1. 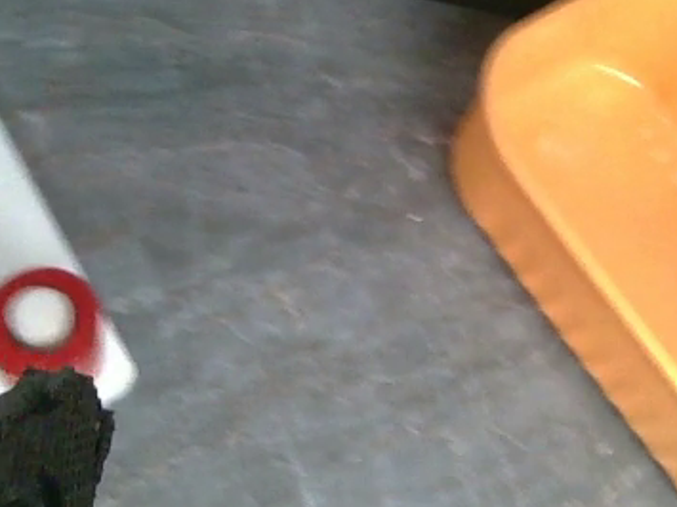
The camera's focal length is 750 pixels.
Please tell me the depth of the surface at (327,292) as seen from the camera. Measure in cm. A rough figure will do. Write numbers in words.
Thirty-one centimetres
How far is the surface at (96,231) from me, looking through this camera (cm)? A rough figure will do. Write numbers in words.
Thirty centimetres
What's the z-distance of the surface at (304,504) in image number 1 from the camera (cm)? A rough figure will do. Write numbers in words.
Twenty-eight centimetres
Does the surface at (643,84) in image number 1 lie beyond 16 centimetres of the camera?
Yep
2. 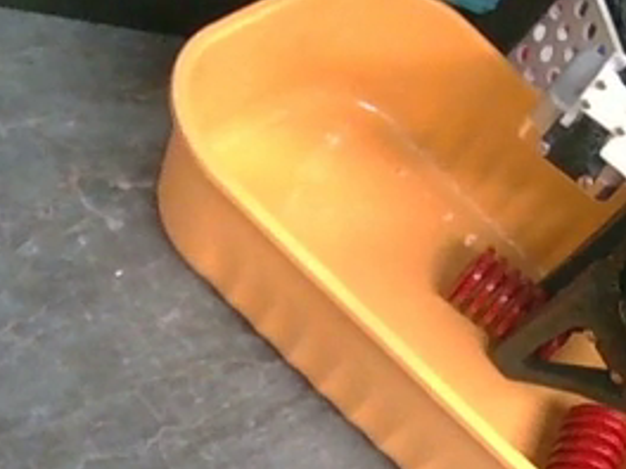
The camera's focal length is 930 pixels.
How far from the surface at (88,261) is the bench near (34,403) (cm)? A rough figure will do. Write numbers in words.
Six centimetres
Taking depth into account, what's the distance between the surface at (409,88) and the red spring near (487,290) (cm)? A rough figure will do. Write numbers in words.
Eleven centimetres
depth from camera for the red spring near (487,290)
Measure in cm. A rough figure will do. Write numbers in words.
Forty centimetres
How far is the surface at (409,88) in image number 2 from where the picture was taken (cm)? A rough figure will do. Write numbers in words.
Forty-four centimetres
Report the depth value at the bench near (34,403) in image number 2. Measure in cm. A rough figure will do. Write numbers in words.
Thirty-one centimetres
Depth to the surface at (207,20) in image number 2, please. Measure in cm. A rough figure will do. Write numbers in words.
Forty-three centimetres
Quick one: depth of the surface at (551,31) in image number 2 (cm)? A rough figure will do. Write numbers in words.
Forty-eight centimetres
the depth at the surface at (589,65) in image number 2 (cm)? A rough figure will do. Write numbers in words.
Thirty-one centimetres
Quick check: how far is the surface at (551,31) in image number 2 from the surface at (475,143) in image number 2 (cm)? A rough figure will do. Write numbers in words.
Nine centimetres
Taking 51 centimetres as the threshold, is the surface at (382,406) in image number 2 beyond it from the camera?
Nope
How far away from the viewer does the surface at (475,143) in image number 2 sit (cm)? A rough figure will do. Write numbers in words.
Forty-four centimetres
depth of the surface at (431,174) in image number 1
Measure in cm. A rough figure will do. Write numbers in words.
Thirty-four centimetres
